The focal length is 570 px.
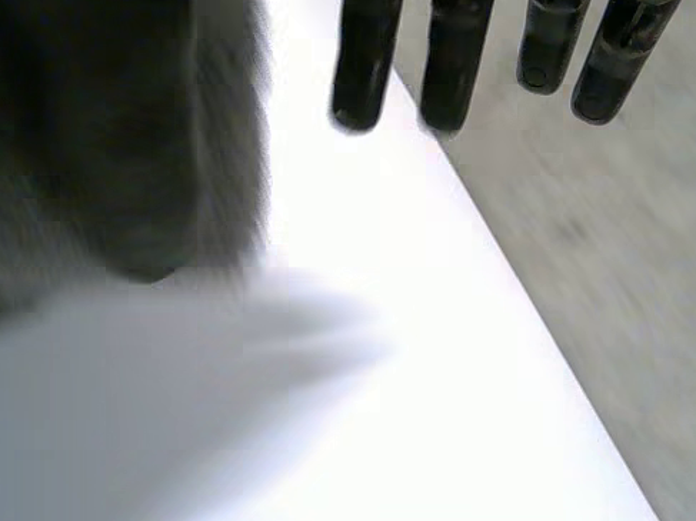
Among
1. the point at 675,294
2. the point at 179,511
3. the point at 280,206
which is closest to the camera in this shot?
the point at 179,511

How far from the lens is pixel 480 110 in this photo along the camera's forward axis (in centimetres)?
59.4

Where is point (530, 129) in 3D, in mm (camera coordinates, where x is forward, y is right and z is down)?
(562, 187, -134)

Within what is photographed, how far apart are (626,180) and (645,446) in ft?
0.81

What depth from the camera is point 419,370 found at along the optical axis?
1.216ft

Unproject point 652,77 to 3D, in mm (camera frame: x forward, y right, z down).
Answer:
(496, 280, -168)

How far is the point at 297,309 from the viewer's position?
1.064ft

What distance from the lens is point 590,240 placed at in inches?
20.93

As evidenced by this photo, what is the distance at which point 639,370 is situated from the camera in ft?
1.67

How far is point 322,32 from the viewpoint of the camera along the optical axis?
0.53 meters

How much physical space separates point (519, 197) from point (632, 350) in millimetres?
182

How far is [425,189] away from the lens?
1.683 feet

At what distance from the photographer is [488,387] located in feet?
1.37

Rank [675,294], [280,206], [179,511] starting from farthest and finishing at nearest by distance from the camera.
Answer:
[675,294], [280,206], [179,511]

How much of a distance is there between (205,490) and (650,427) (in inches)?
17.02

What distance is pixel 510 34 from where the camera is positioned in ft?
1.88

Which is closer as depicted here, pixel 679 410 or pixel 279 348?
pixel 279 348

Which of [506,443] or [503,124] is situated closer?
[506,443]

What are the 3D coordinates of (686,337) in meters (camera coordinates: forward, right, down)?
(0.487, 0.302, 0.069)

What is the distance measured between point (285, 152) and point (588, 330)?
1.126ft

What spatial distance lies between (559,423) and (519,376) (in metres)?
0.06

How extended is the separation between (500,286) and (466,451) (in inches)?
7.94
